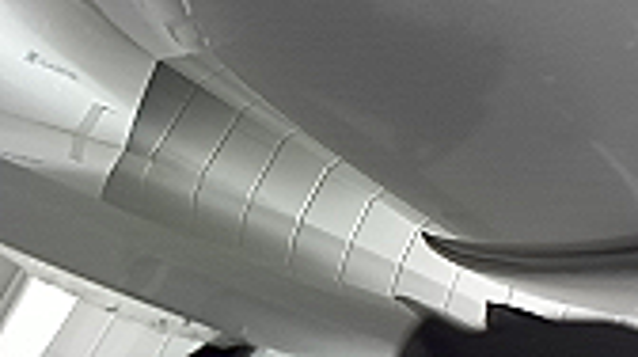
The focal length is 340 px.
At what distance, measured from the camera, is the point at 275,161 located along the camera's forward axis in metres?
0.568
